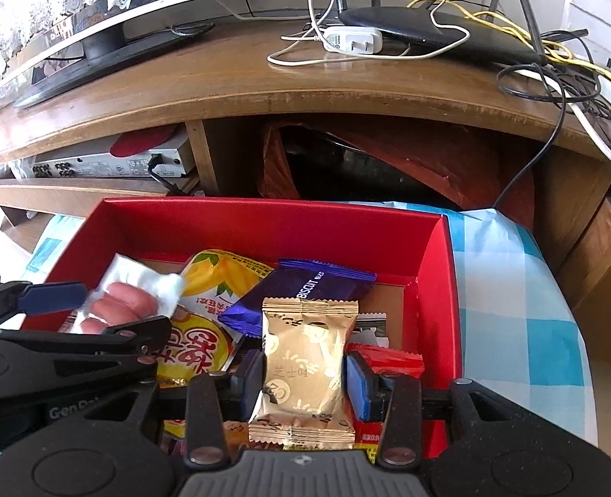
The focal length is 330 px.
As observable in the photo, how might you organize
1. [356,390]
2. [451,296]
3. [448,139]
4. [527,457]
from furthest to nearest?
[448,139], [451,296], [356,390], [527,457]

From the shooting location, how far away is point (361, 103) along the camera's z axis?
209mm

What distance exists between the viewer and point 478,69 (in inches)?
9.79

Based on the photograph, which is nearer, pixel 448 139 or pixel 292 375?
pixel 292 375

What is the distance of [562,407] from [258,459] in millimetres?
237

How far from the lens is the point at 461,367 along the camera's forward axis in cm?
13.5

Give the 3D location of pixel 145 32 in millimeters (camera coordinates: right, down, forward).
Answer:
(-355, -502, 556)

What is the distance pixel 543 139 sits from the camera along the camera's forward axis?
19.1cm

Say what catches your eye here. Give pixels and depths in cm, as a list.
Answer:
- gold packet (306, 364): 13.6 cm

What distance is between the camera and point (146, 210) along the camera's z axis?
0.816ft

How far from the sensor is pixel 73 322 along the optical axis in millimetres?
196

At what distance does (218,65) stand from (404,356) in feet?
0.993

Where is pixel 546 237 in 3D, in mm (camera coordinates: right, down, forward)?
(311, -24, 339)

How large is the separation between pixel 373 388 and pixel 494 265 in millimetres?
205

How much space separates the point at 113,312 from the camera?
0.166 m

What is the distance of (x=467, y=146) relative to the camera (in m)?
0.310

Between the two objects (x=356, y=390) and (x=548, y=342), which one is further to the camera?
(x=548, y=342)

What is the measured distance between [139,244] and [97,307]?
0.399 feet
